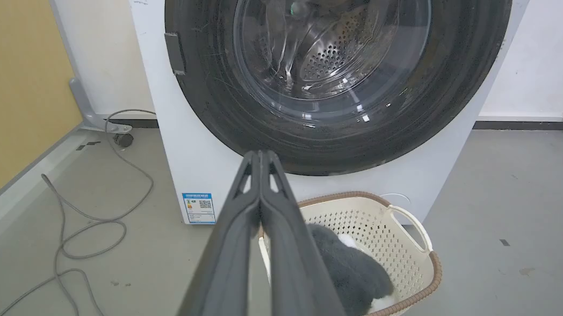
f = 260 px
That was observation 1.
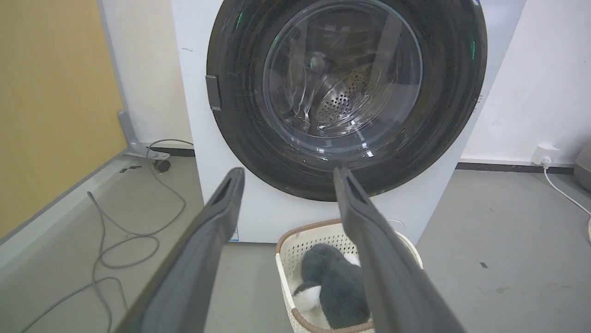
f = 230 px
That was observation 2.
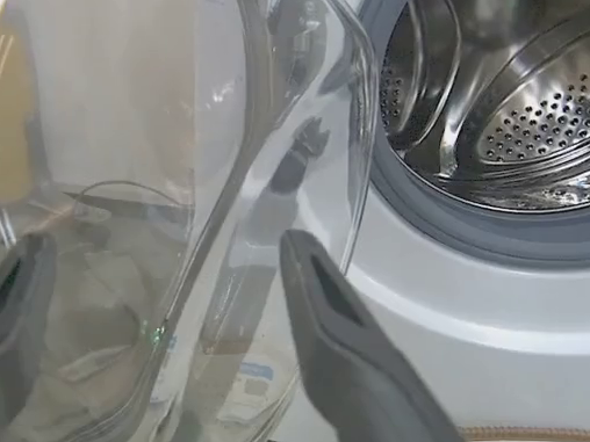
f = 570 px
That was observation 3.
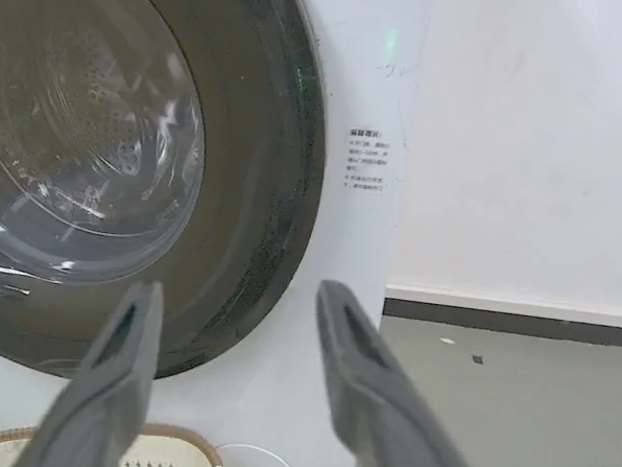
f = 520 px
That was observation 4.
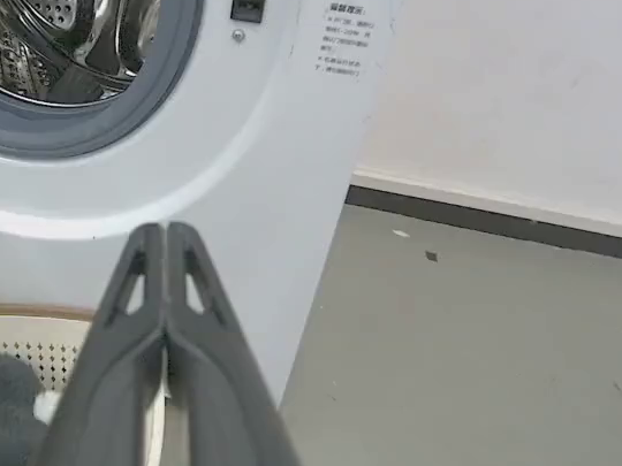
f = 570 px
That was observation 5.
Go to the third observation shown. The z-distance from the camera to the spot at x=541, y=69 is 84.0 centimeters.
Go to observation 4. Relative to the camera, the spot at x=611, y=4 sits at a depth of 81.0 centimeters.
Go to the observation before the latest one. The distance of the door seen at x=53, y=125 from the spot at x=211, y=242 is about 20.4 centimeters.
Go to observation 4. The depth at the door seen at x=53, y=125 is 46.4 centimeters.
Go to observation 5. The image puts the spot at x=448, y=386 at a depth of 81.0 centimeters.
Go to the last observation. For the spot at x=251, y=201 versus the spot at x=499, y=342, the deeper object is the spot at x=499, y=342.
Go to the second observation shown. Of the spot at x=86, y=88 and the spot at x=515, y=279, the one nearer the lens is the spot at x=515, y=279.
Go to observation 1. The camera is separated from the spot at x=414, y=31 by 42.2 centimeters.
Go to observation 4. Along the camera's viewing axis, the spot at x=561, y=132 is 88.2 centimeters out.
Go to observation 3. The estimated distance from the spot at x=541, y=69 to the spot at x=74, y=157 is 79.0 centimeters.
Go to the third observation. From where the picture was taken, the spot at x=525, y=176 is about 90.2 centimeters away.
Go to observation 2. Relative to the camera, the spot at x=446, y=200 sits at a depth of 92.0 centimeters.
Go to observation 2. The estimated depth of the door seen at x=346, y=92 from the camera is 48.4 centimeters.
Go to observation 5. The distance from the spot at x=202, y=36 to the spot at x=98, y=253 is 23.3 centimeters.
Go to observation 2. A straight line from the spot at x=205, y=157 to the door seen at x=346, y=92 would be 34.5 centimeters long.
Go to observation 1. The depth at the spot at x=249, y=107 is 46.4 centimeters.
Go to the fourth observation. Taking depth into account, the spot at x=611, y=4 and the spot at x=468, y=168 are 29.4 centimeters apart.
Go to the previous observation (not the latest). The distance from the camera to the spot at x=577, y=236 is 94.7 centimeters.
